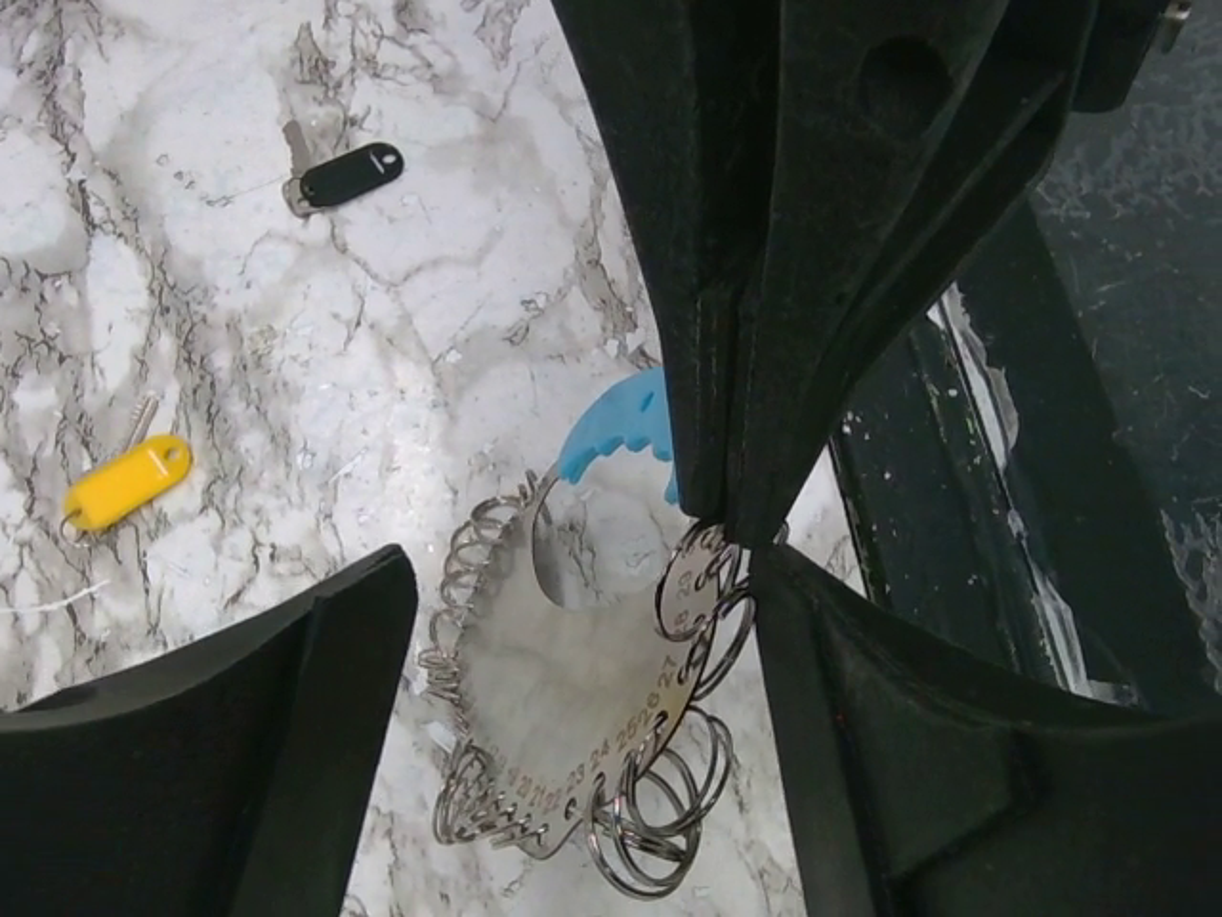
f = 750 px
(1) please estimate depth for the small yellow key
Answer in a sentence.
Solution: The depth is 28 cm.
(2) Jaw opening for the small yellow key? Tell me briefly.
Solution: Maybe 2 cm.
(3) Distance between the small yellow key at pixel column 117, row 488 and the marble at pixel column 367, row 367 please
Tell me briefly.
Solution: Roughly 10 cm.
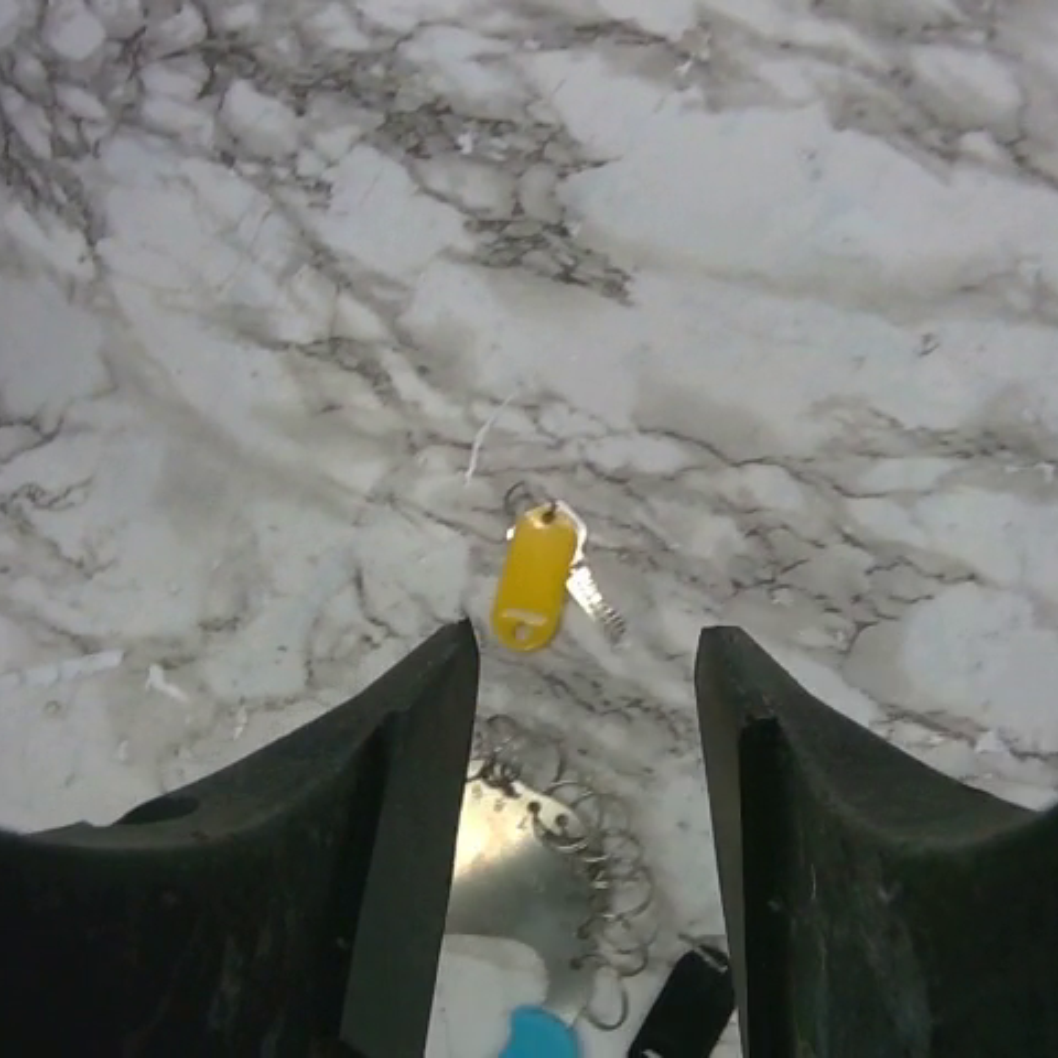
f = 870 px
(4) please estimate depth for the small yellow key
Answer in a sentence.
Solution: The depth is 29 cm.
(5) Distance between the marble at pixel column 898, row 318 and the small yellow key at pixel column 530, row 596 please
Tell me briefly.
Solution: Roughly 16 cm.
